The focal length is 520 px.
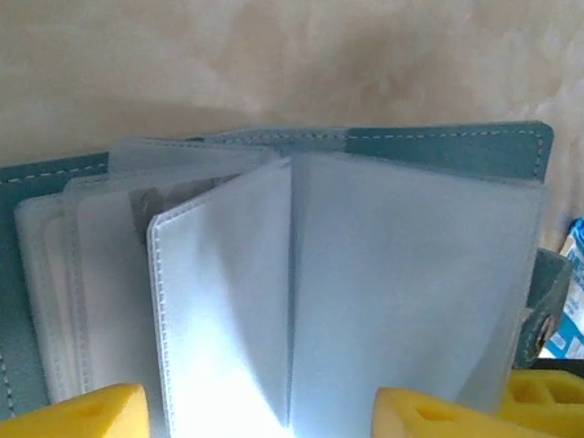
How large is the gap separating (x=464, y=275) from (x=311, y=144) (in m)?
0.060

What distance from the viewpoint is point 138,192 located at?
0.341ft

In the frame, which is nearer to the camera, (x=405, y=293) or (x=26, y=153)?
(x=26, y=153)

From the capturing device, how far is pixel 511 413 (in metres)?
0.147

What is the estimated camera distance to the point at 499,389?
0.412ft

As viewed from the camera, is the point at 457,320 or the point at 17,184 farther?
the point at 457,320

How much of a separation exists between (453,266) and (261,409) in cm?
6.2

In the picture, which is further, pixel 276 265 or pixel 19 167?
pixel 276 265

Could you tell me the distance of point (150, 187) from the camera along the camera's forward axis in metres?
0.105

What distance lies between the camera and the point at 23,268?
10.4 centimetres

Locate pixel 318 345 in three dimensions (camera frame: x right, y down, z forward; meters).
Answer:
(0.007, 0.034, 0.140)

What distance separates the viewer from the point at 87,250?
10.2cm

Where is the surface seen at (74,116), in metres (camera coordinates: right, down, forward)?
(-0.046, -0.022, 0.107)

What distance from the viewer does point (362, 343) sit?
0.134m

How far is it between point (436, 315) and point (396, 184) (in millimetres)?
32

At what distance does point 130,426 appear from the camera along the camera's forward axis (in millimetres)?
81

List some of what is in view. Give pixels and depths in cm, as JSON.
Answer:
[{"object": "card holder", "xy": [442, 150], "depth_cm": 20.1}]
